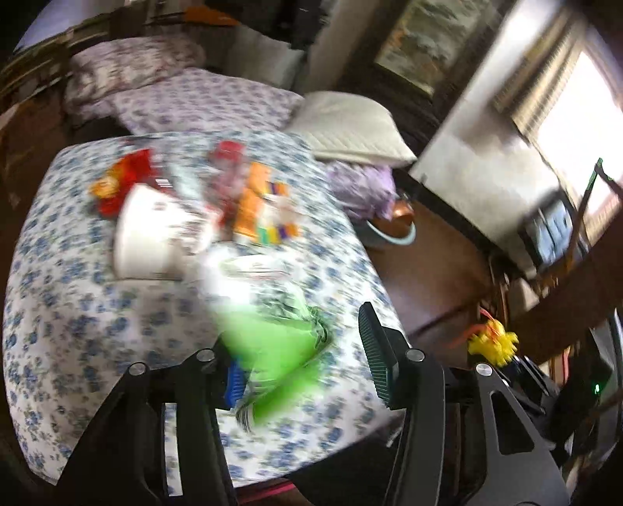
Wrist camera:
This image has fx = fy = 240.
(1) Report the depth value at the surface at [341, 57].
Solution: 102.6 cm.
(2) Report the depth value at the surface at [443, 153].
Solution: 130.4 cm.
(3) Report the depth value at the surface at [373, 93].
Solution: 102.7 cm.
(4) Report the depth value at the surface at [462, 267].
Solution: 134.5 cm.
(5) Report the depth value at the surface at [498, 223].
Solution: 141.1 cm.
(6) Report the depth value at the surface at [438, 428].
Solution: 4.1 cm.
